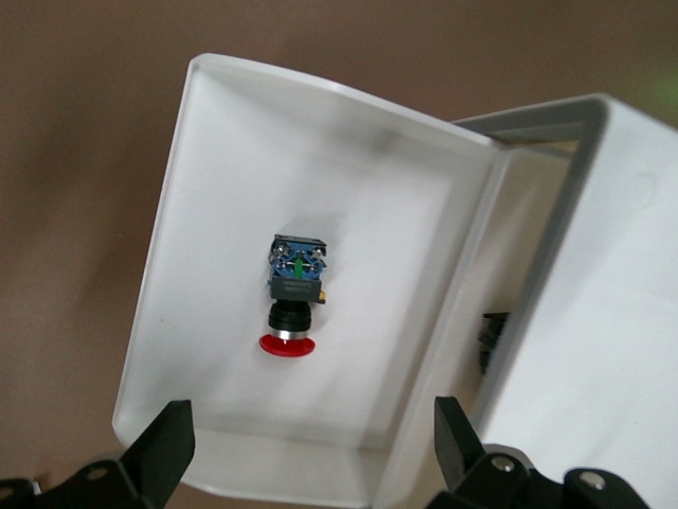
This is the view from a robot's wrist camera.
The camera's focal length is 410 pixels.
the red button camera range = 27 cm.
